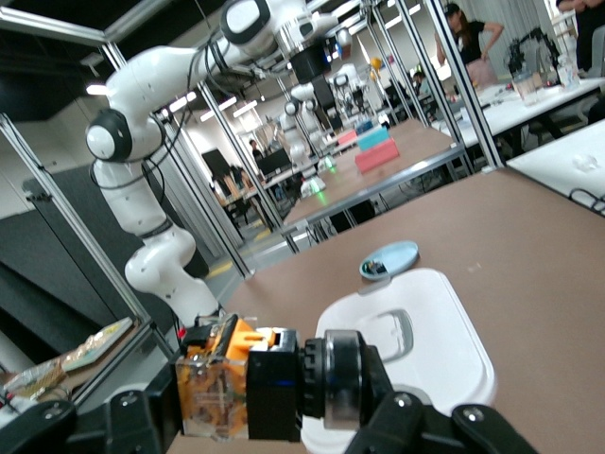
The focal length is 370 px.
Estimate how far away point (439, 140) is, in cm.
239.9
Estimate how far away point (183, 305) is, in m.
0.97
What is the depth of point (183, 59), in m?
0.77
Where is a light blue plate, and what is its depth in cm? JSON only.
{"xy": [398, 255], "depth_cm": 108.8}
